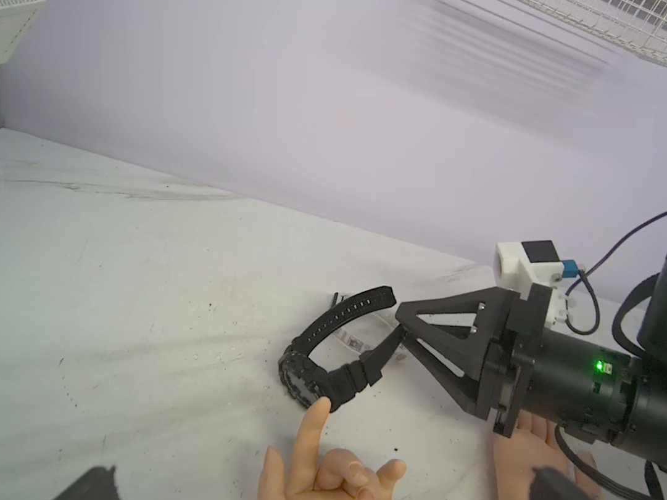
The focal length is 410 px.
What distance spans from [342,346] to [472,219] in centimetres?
33.9

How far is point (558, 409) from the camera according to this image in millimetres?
264

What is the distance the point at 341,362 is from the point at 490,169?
0.372 metres

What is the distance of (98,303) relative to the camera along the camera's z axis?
0.357m

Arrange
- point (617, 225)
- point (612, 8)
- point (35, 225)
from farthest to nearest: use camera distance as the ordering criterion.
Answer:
point (617, 225) > point (612, 8) > point (35, 225)

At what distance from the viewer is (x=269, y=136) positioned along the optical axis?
56.6 cm

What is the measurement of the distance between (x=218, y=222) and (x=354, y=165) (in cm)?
20.7

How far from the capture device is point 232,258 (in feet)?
1.541

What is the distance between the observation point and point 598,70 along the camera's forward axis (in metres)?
0.556

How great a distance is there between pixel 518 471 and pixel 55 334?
1.268 ft

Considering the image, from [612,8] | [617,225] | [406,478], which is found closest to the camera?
[406,478]

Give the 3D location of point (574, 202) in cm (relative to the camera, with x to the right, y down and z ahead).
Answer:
(37.1, -6.8, 64.8)

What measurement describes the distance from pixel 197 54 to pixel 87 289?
0.984 feet

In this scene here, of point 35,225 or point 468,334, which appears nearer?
point 468,334

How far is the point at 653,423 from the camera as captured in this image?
9.45 inches

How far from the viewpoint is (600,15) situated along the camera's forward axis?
47.1cm

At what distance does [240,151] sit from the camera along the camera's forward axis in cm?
57.4

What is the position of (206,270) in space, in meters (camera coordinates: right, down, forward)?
(-0.135, 0.021, 0.437)

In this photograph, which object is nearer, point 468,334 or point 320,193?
point 468,334

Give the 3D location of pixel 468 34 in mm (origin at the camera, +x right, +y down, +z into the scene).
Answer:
(167, -251, 522)

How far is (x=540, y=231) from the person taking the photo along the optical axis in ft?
2.192

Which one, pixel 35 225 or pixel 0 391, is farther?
pixel 35 225

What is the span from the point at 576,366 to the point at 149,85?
1.759 ft
